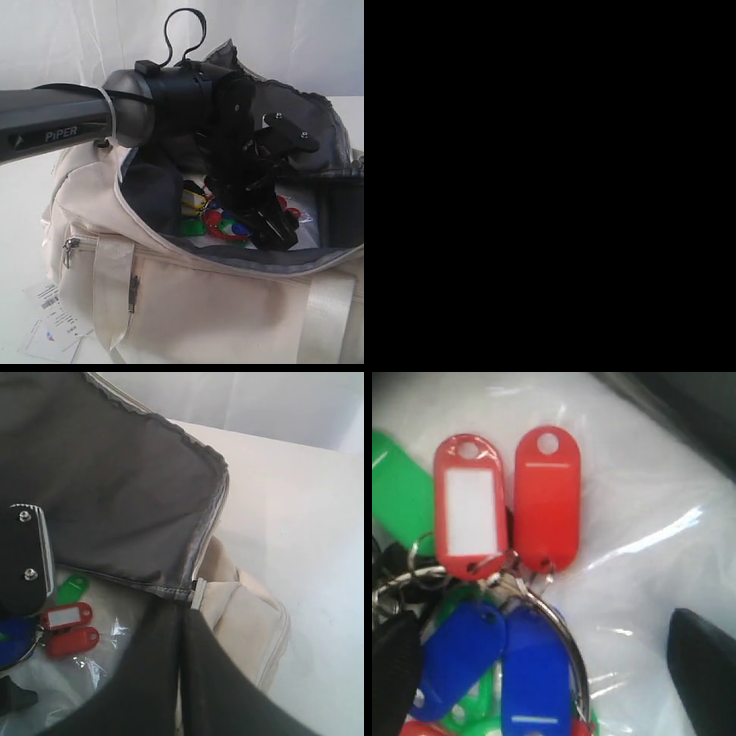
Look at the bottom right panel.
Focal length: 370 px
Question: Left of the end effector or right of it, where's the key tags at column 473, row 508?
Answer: left

